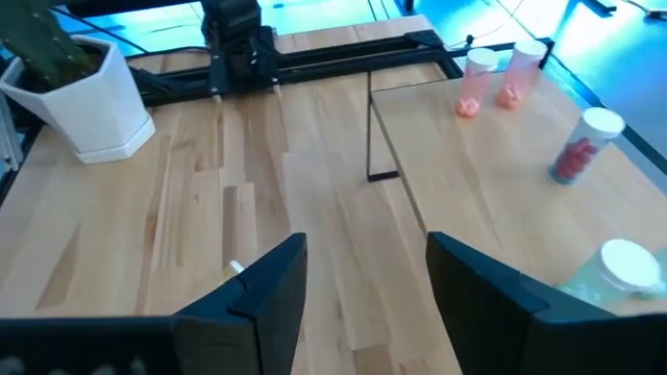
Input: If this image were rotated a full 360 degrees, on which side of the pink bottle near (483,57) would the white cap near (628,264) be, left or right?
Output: right
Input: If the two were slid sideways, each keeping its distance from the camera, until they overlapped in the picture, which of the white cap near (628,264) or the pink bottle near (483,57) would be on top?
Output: the white cap
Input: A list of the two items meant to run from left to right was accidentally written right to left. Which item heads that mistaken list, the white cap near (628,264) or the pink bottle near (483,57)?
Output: the white cap
